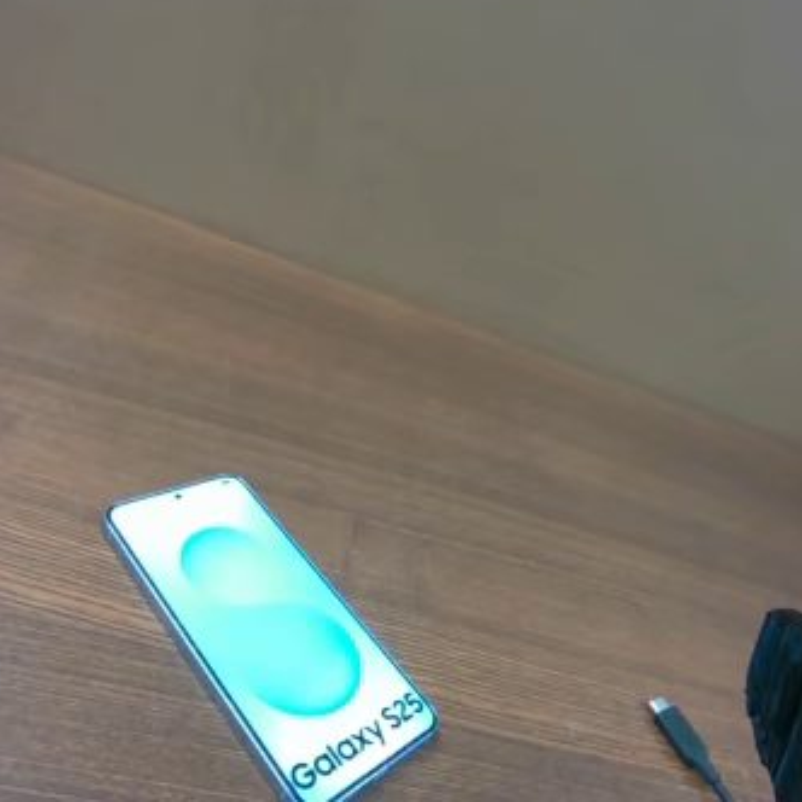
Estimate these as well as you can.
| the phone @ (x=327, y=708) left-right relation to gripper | Left. |
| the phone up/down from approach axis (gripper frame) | Down by 16 cm. |
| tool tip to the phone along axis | 13 cm. |
